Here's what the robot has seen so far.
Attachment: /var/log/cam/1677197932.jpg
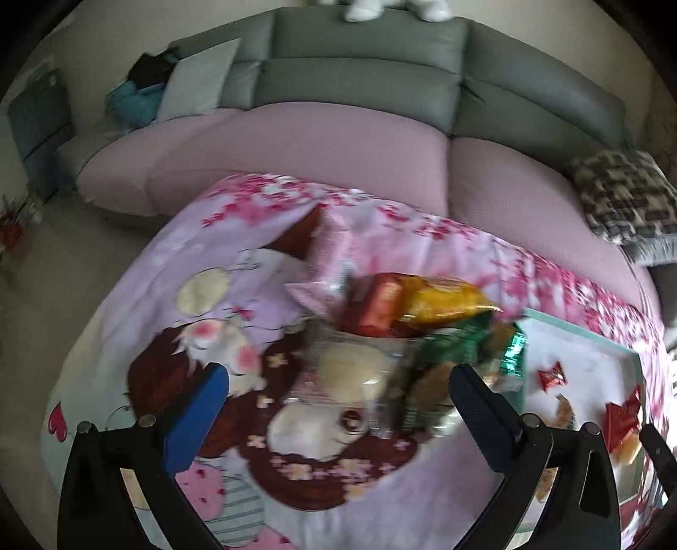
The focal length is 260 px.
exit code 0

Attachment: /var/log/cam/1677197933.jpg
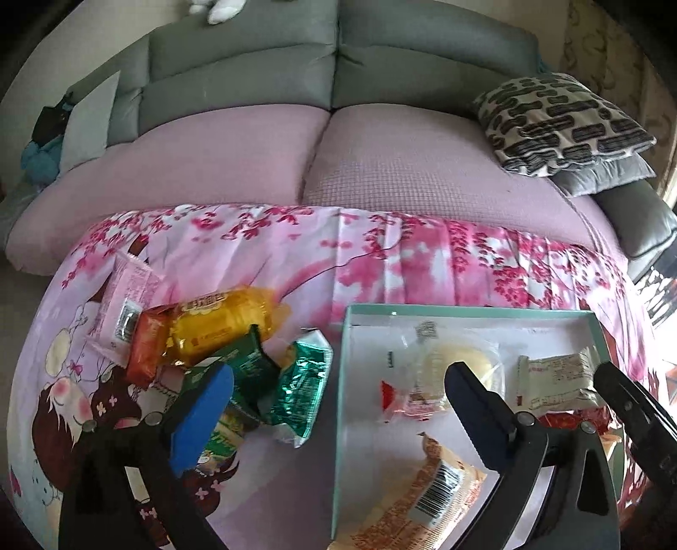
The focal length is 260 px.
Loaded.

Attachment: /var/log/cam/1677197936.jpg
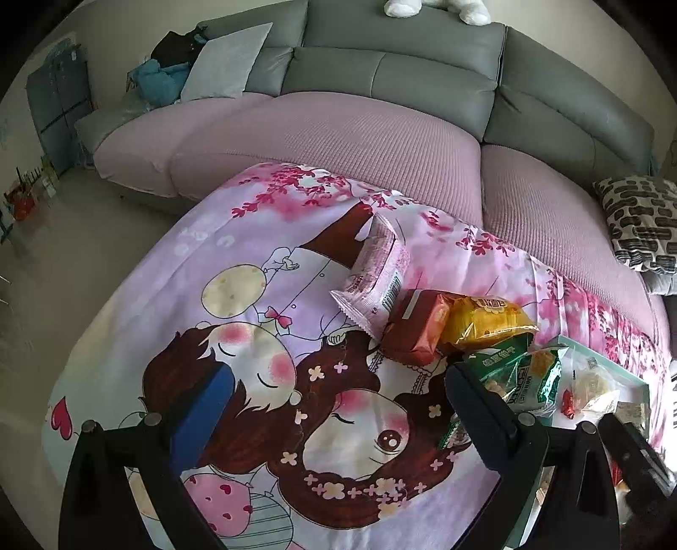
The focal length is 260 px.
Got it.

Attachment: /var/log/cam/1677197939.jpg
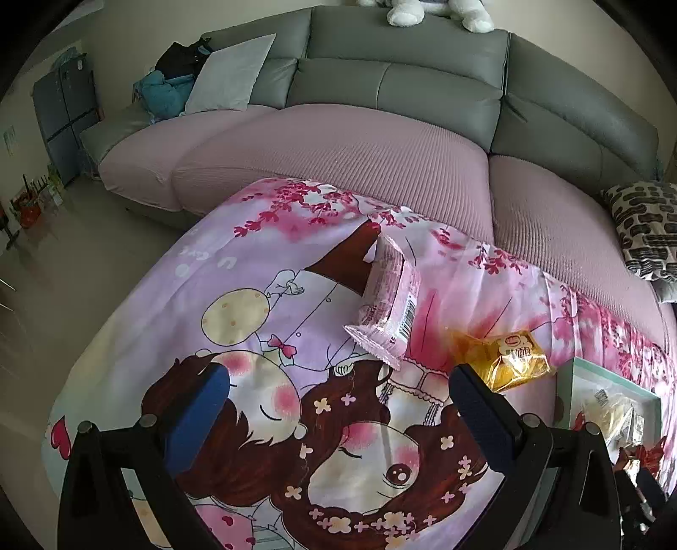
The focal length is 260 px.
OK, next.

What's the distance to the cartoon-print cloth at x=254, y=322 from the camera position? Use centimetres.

Roughly 22.1 cm.

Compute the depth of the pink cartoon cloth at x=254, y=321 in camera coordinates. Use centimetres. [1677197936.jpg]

Roughly 22.3 cm.

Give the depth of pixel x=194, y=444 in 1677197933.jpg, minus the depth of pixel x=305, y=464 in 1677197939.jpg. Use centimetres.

-9.6 cm.

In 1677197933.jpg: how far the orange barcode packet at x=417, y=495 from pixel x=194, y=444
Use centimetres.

Roughly 11.9 cm.

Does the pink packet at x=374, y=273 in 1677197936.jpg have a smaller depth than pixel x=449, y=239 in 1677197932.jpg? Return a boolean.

True

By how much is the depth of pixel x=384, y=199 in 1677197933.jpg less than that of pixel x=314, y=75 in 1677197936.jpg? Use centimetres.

37.2 cm.

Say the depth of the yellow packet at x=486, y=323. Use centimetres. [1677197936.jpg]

Roughly 19.4 cm.

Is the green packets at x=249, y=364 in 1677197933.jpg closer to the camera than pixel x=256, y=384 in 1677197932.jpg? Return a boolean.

True

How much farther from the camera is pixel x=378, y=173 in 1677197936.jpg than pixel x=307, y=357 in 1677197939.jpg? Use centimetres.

19.1 cm.

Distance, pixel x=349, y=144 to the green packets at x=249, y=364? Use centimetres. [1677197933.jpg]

Roughly 41.9 cm.

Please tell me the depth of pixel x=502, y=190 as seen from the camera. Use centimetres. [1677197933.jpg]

Roughly 33.7 cm.

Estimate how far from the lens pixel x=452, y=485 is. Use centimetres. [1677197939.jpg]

Roughly 14.8 cm.

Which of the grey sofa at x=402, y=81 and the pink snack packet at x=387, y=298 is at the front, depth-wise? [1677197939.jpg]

The pink snack packet.

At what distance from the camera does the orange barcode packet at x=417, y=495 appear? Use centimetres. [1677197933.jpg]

Roughly 10.7 cm.

